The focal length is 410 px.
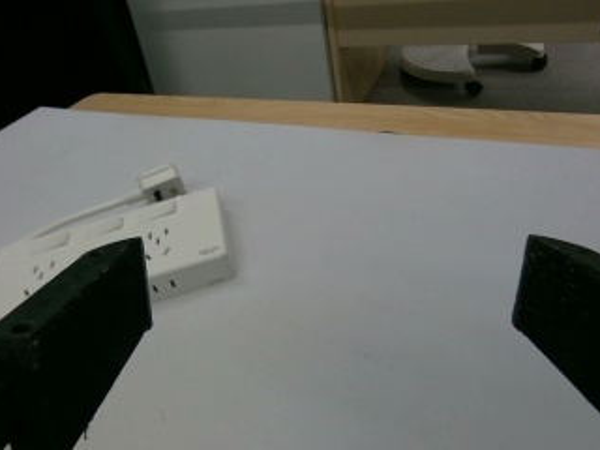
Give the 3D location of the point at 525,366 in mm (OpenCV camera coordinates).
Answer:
(115, 72, 208)

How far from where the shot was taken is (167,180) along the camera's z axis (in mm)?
352

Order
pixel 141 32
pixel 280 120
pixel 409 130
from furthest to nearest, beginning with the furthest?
pixel 141 32
pixel 280 120
pixel 409 130

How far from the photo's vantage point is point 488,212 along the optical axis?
0.295 m

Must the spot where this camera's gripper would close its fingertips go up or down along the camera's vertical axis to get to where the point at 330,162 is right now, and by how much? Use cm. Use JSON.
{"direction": "up", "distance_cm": 6.5}

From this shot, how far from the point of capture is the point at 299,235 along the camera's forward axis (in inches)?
12.30

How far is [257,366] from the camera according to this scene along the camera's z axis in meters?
0.235

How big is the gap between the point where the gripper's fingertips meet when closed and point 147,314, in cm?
4.9

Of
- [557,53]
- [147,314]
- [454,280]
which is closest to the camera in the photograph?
[147,314]

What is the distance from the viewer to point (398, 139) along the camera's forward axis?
1.273 ft

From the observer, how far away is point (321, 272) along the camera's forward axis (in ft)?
0.919

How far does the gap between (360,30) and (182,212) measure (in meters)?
1.269

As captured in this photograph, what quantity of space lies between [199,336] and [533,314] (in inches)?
8.23

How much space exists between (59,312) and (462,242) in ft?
0.856

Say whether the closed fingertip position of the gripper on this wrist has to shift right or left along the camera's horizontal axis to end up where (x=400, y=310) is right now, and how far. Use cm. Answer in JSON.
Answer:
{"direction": "right", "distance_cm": 5.3}

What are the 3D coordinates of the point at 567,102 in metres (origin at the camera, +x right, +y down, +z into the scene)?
(0.968, -0.445, 1.476)

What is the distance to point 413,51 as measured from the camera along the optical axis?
5.844 ft

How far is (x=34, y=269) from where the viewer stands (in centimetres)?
29.9

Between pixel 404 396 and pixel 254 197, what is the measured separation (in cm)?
21.0

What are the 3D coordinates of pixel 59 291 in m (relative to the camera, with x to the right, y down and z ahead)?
(-0.041, 0.011, 0.069)

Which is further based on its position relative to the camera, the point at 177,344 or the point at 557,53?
the point at 557,53

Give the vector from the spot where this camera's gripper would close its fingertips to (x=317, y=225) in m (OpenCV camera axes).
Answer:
(0.006, -0.006, 0.205)

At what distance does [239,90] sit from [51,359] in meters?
1.702

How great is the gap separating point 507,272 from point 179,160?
331 mm

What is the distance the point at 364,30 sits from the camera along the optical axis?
1.366 meters

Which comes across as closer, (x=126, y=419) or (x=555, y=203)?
(x=126, y=419)

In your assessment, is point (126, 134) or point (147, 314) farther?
point (126, 134)
